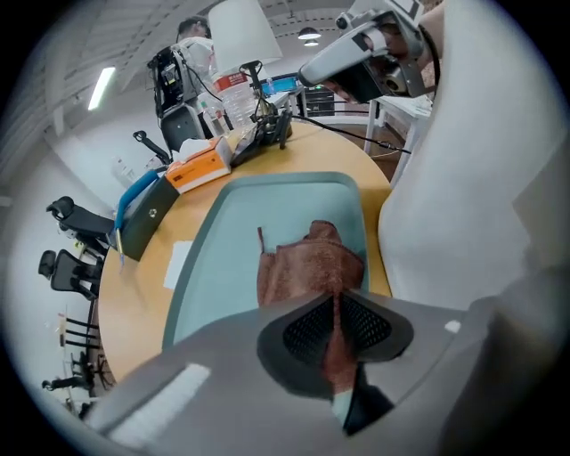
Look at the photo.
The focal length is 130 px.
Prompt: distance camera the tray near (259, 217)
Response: About 8.0 inches.

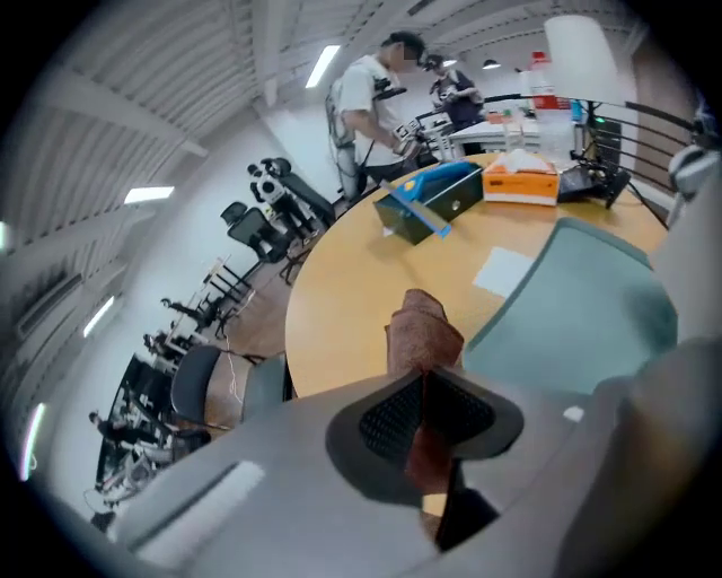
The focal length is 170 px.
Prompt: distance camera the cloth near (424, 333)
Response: About 4.8 inches.

